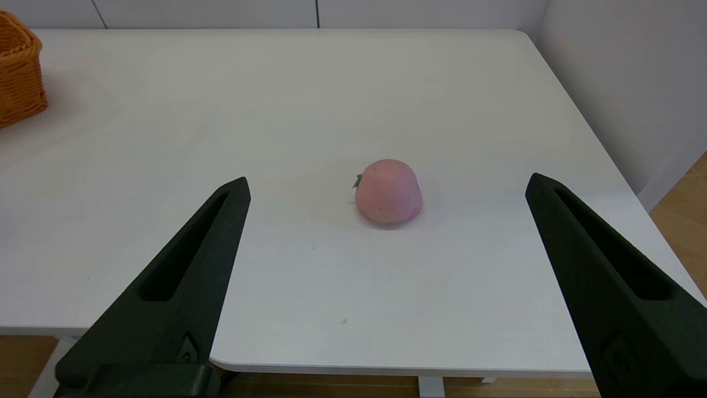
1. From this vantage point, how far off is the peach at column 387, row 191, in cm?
~31.6 cm
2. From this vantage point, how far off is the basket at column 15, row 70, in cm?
~42.7 cm
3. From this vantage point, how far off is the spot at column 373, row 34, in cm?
~64.5 cm
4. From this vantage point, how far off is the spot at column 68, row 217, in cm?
~34.9 cm
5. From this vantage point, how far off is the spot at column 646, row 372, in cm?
~6.9 cm
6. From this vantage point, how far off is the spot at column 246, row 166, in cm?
~39.9 cm
